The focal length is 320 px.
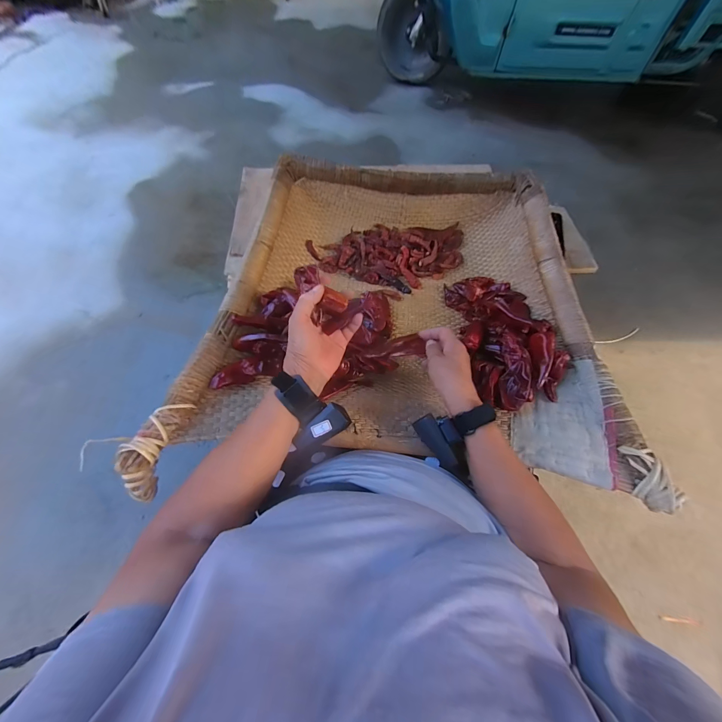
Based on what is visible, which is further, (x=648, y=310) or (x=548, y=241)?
(x=648, y=310)

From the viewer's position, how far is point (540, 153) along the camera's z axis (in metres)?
1.768

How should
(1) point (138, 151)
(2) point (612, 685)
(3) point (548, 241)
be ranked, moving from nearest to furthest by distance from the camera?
(2) point (612, 685) < (3) point (548, 241) < (1) point (138, 151)

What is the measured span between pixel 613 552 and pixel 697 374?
0.747 m

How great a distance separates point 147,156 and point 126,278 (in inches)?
36.19

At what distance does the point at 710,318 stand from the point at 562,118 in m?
1.433

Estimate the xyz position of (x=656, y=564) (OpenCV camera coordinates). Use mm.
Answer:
(822, 566, 895)

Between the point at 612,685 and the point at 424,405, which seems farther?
the point at 424,405

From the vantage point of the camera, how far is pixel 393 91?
2.102 meters

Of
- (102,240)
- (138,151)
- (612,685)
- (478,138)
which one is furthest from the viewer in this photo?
(478,138)

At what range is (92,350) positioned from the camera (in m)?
1.101

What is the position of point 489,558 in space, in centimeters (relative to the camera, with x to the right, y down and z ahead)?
(9.2, 14.2, 23.1)

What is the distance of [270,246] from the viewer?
24.57 inches

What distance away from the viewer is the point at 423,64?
6.467ft

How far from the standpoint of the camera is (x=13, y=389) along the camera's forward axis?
1.010 metres

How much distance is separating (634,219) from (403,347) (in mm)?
1741

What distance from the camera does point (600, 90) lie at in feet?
6.080

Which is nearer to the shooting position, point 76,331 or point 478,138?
point 76,331

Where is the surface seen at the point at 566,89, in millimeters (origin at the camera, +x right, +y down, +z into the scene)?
(1186, -1566, 1856)

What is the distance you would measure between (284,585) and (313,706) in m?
0.067

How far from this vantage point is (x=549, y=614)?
22.0cm

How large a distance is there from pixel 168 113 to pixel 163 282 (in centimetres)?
132.5

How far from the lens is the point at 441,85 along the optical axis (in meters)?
2.024
